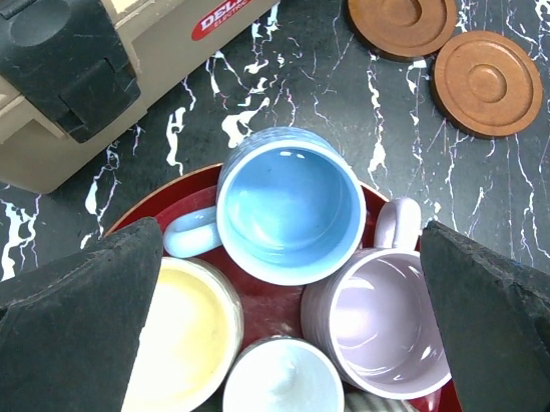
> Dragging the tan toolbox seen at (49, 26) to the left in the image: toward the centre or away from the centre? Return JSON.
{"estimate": "away from the centre"}
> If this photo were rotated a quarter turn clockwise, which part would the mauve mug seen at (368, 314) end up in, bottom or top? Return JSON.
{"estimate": "bottom"}
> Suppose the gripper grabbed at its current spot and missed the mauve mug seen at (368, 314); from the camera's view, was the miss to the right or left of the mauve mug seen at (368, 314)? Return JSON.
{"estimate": "left"}
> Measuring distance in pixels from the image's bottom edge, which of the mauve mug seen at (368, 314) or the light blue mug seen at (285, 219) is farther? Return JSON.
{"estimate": "the light blue mug"}
